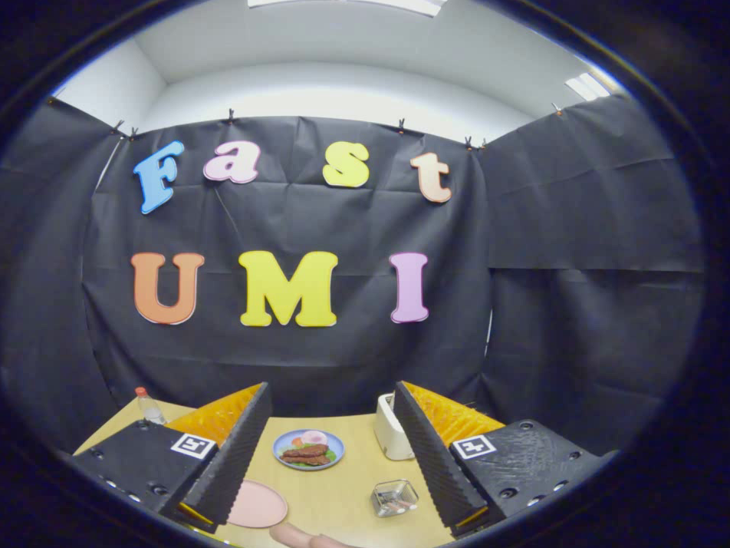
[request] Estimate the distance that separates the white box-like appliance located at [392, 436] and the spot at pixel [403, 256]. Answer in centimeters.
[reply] Best guess: 69.4 centimeters.
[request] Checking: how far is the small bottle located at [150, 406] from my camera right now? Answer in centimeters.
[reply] Roughly 34.9 centimeters.
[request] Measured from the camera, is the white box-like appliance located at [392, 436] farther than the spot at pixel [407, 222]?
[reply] no
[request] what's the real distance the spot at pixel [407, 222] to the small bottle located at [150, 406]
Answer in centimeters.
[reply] It's about 110.9 centimeters.
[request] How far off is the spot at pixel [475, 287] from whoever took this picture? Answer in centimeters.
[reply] The depth is 95.4 centimeters.
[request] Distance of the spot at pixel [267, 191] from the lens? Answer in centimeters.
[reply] It's roughly 81.4 centimeters from the lens.
